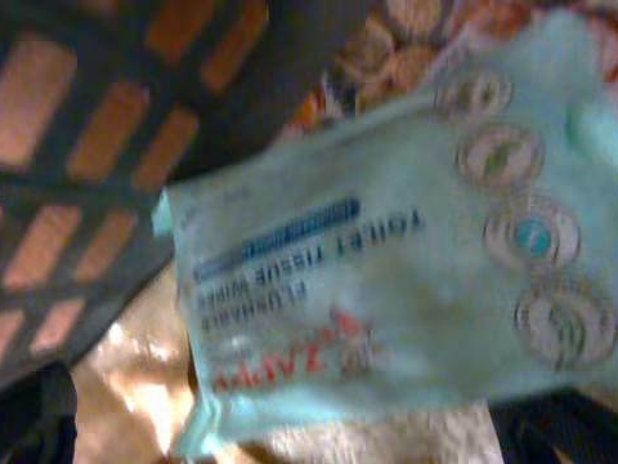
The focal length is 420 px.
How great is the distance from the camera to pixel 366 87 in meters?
0.13

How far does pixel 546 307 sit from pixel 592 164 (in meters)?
0.03

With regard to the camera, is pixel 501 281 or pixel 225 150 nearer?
pixel 501 281

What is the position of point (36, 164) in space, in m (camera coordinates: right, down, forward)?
(-0.060, -0.015, 0.088)

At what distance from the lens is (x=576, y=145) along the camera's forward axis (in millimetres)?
77

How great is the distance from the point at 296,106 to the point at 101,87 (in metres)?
0.06

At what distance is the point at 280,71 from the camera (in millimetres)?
130

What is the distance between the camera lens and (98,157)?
3.99 inches

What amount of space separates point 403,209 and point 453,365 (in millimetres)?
30

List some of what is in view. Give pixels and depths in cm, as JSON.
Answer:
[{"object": "tissue pack", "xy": [388, 245], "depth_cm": 8.1}]

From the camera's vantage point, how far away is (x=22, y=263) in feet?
0.34

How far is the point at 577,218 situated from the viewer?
0.07 meters

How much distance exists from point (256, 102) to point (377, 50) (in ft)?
0.13

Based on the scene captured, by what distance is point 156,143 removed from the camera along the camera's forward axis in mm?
115

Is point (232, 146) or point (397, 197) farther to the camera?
point (232, 146)

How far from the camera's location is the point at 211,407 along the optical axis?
4.17 inches

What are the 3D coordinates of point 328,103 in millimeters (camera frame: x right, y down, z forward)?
(6, -41, 133)

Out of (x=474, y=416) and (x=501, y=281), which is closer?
(x=501, y=281)
